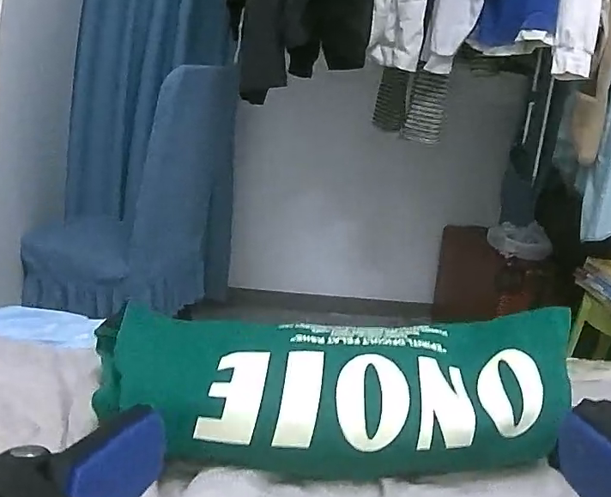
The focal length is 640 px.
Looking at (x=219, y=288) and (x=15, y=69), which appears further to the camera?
(x=219, y=288)

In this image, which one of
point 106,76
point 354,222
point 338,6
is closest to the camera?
point 338,6

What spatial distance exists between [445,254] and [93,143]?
146.3cm

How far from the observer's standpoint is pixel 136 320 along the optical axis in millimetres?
611

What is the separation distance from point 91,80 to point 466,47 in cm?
131.0

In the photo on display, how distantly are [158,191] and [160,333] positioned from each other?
1049mm

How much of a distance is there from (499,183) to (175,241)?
1.452 meters

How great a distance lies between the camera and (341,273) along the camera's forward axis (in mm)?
2635

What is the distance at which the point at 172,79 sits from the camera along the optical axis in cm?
148.6

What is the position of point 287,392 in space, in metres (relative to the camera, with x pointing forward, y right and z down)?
(0.561, -0.017, 0.127)

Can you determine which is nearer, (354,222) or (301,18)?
(301,18)

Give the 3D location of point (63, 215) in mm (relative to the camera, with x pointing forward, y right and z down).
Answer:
(2202, -869, -121)

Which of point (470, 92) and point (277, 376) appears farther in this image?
point (470, 92)

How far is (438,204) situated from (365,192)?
318 mm

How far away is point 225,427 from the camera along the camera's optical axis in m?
0.540

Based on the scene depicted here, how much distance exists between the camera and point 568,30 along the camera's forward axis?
1252 millimetres

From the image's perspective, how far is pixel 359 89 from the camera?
7.841 ft

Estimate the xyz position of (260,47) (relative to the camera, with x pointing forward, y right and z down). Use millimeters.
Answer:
(1407, -106, -453)

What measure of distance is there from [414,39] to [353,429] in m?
1.392

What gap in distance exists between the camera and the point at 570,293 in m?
1.965

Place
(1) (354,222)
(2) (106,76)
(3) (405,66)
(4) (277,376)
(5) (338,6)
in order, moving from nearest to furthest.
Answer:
(4) (277,376) → (5) (338,6) → (3) (405,66) → (2) (106,76) → (1) (354,222)

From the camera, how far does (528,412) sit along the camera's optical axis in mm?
578

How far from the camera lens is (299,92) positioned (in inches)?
93.43
